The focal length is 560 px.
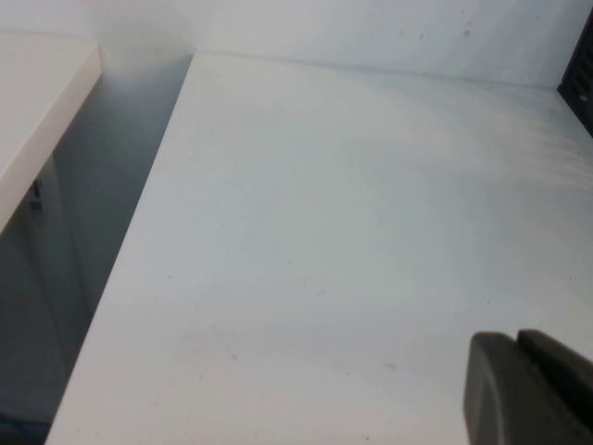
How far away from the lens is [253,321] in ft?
1.052

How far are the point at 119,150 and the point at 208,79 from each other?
182 millimetres

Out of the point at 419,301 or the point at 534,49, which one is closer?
the point at 419,301

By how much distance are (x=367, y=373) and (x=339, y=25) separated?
39.3 centimetres

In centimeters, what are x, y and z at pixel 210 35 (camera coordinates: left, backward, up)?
(8.5, -58.1, 20.1)

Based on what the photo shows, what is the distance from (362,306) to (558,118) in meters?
0.356

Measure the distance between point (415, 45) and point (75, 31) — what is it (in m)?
0.352

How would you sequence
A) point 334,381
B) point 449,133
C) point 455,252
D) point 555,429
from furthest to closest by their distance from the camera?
point 449,133, point 455,252, point 334,381, point 555,429

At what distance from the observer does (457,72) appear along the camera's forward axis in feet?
1.990

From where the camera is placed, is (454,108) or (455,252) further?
(454,108)

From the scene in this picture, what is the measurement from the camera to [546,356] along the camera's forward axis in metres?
0.098

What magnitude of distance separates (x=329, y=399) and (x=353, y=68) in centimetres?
41.4

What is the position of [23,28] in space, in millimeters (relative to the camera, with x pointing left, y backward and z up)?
(278, -582, 208)

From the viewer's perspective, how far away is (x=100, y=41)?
1.933ft

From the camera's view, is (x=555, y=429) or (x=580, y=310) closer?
(x=555, y=429)

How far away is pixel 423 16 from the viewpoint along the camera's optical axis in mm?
565

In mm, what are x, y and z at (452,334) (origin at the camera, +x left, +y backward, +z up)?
(-94, -331, -61)

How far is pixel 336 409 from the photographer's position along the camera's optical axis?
28.3 cm

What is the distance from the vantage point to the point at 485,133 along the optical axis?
52.5 centimetres

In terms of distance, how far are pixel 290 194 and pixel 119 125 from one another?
0.319m

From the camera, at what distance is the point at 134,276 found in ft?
1.105

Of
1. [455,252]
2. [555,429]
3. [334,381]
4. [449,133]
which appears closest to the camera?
[555,429]

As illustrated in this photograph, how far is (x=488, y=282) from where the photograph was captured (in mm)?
368
